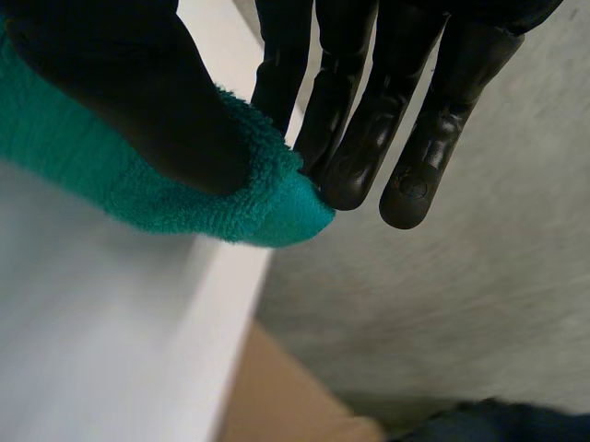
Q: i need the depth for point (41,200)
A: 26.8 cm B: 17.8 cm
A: B
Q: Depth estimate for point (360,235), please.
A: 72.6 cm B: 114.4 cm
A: A
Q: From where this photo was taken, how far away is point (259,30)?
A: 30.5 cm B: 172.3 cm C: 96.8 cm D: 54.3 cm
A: D
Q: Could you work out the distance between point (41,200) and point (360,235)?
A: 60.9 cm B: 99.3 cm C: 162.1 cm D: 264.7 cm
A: A
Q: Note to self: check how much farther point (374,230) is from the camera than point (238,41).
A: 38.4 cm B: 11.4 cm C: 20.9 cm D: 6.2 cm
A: C
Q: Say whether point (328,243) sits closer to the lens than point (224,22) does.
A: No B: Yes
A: A
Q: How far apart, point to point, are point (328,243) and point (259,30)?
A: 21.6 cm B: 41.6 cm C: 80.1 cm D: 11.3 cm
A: B
